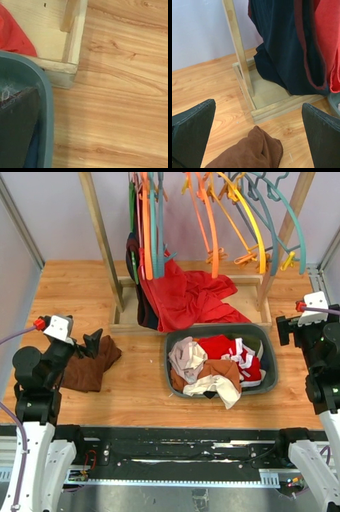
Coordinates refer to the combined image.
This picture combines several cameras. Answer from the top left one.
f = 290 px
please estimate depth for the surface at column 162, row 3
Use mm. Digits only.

569

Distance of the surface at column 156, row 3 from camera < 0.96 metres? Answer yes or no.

yes

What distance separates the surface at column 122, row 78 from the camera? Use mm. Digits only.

480

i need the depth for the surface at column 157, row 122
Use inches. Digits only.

18.2

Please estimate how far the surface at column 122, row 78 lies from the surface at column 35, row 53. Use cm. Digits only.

14.1

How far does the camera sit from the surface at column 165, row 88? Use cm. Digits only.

49.0

